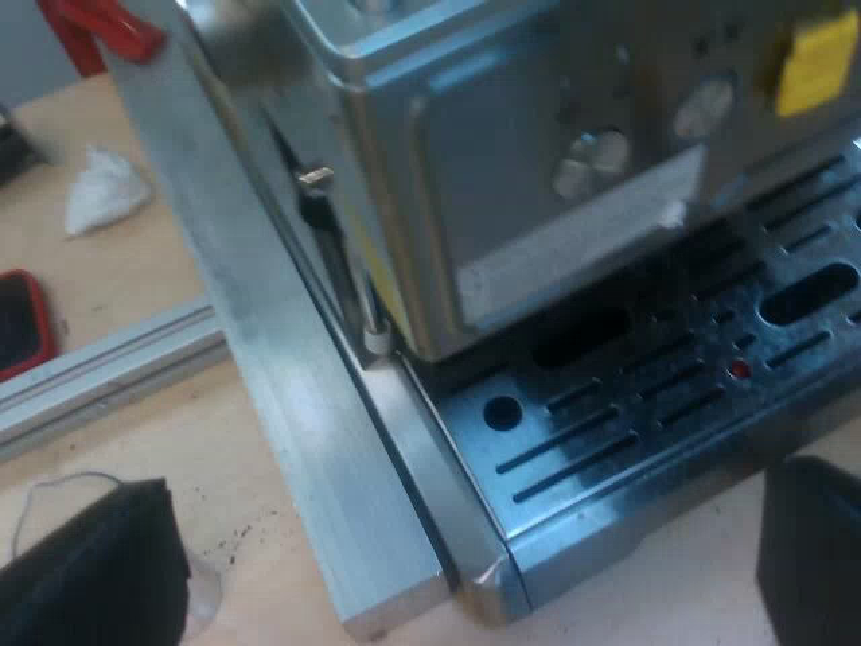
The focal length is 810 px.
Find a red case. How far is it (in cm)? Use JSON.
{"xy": [46, 350], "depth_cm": 48.1}
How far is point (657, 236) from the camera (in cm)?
22.5
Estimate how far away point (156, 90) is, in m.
0.525
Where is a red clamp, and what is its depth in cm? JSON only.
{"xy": [132, 39], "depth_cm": 53.0}
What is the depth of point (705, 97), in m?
0.194
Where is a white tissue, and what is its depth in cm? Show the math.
Location: (109, 191)
Endpoints: (97, 227), (124, 158)
Apparent size = sqrt((124 - 97)^2 + (227 - 158)^2) = 74 px
Actual size: about 4.8 cm
Depth = focal length * actual size / apparent size = 810 * 4.8 / 74 = 52.5 cm
